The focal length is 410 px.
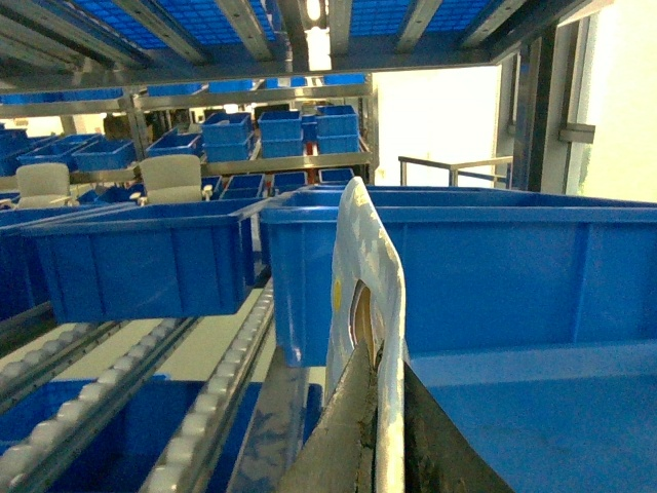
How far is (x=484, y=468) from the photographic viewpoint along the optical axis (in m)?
0.06

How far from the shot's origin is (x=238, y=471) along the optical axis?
1.071 ft

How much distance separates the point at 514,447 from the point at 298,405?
0.629 ft

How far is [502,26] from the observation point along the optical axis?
886 mm

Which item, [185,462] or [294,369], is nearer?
[185,462]

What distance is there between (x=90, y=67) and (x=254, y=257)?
0.64 meters

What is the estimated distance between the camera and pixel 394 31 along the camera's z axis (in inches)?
36.21

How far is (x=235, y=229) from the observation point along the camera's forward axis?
2.296 ft

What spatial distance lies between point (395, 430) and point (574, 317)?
454 mm

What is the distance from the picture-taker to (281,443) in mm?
340

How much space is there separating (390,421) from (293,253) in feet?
1.10

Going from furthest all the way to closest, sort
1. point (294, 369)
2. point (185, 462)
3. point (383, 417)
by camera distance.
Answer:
point (294, 369) > point (185, 462) > point (383, 417)

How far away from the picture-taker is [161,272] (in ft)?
2.23

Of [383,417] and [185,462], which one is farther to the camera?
[185,462]

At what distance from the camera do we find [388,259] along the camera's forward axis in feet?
0.31

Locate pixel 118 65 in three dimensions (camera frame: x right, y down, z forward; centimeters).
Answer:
(-51.2, -45.0, 96.9)

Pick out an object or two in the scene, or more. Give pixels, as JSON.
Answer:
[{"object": "flower gift bag", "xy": [360, 277]}]

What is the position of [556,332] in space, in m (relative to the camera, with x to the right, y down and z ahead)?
(0.244, 0.085, 0.454)
